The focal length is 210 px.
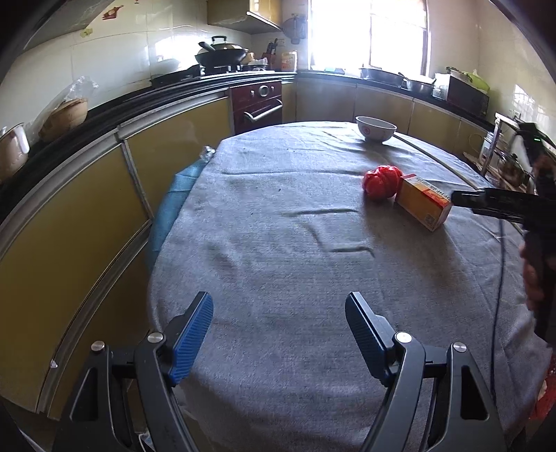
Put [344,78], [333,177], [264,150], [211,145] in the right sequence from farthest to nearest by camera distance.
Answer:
[344,78], [211,145], [264,150], [333,177]

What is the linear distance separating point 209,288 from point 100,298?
31.3 cm

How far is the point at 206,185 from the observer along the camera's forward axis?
0.323 meters

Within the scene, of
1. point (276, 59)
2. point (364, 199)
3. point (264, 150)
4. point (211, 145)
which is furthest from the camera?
point (276, 59)

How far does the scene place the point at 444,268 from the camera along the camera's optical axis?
8.00 inches

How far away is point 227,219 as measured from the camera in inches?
10.52

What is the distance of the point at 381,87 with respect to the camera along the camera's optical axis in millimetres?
1073

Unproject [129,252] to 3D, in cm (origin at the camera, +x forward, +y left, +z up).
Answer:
(37.3, 31.4, -2.9)

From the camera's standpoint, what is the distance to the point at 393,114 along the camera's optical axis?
116.0 cm

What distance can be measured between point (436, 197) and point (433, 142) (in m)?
1.474

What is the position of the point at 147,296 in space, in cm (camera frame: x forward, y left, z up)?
(18.5, 13.4, -5.9)

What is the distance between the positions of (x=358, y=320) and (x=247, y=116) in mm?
807

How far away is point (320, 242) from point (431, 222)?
0.558 feet

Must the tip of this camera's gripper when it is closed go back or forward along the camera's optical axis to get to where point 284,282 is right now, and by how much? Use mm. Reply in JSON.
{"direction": "forward", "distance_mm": 71}

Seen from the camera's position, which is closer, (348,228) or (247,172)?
(348,228)

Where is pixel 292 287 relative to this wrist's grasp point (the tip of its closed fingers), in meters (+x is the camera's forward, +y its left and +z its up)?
(0.067, -0.014, -0.011)

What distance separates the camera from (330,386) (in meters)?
0.130

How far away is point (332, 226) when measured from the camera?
0.257 meters

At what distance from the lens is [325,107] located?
4.288ft

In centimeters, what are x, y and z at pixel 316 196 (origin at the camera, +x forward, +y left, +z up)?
(30.4, -5.6, 6.2)

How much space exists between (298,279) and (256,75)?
86.8 cm

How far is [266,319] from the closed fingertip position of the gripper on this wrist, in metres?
0.057

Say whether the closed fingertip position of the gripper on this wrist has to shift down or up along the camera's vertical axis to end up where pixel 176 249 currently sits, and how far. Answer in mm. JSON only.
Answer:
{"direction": "up", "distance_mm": 22}

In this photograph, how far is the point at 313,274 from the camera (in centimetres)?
20.8

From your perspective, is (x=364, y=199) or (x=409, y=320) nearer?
(x=409, y=320)
